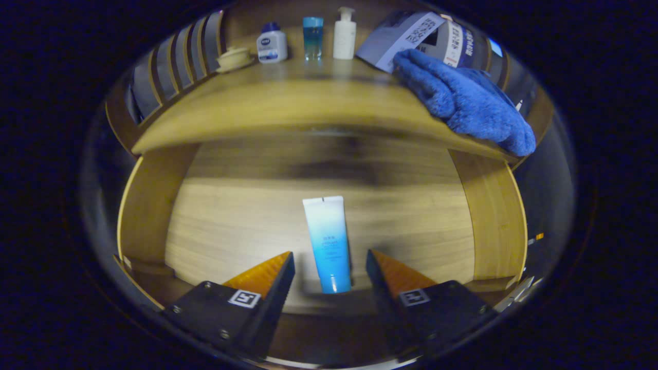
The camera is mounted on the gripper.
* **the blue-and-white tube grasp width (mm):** 36
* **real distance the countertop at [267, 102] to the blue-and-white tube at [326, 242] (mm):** 168
